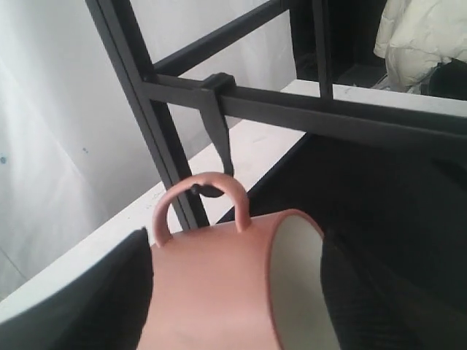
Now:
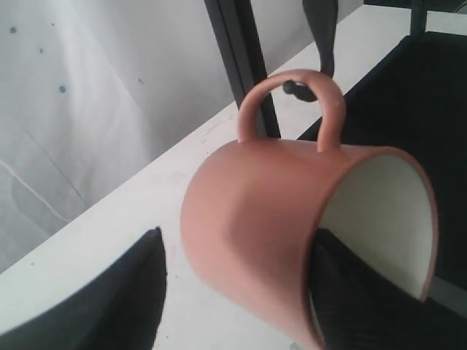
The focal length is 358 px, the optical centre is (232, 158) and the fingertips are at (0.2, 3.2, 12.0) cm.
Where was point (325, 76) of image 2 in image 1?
[227, 176]
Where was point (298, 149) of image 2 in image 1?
[220, 233]
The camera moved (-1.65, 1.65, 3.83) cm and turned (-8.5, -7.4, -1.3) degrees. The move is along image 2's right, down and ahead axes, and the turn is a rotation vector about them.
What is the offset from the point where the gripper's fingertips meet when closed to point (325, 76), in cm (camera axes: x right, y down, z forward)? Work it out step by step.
Same point in image 1: (227, 176)
Lens distortion: small
With the camera's turn undone = (227, 176) rotated by (8.5, 7.4, 1.3) degrees = (274, 123)
Parallax in x = 274 − 325 = -51 px
Pixels from centre = 274 − 232 = 42 px
Depth = (focal length × move right − pixels from centre × move ahead) / parallax = (358 × (-1.65) − 42 × 3.83) / (-51) = (-590.7 − 160.86) / (-51) = -751.56 / (-51) = 14.7 cm
Right of the camera = (x − centre x) × depth / focal length = (325 − 232) × 14.7 / 358 = 3.8 cm
Down from the camera = (y − centre y) × depth / focal length = (76 − 158) × 14.7 / 358 = -3.4 cm
Offset = (right, down, depth) − fingertips = (3.8, -3.4, 14.7) − (0.2, 3.2, 12.0) = (3.6, -6.6, 2.7) cm
Would the fingertips close on that exact spot? no
